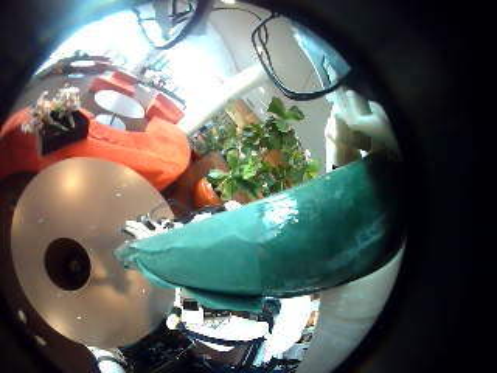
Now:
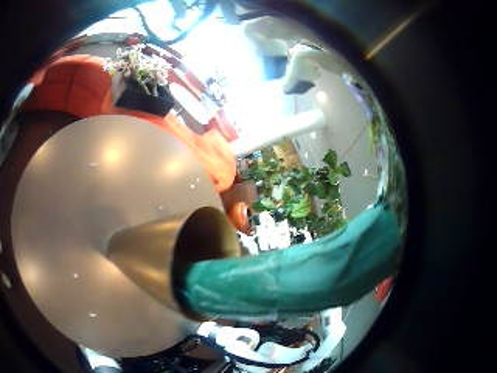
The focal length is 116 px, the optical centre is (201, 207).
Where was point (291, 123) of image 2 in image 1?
[232, 85]
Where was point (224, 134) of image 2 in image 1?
[168, 118]
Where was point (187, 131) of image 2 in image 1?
[123, 134]
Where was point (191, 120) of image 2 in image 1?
[128, 119]
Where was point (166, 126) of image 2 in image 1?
[91, 147]
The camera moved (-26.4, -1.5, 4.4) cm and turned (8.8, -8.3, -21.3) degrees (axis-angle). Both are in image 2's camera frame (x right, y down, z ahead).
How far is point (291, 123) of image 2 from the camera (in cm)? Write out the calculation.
Match in image 1: (232, 85)
Lens distortion: too large to triangulate
Estimated depth ≈ 196.9 cm
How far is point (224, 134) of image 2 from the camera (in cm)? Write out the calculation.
Match in image 1: (168, 118)
Lens distortion: too large to triangulate
Estimated depth ≈ 275.2 cm
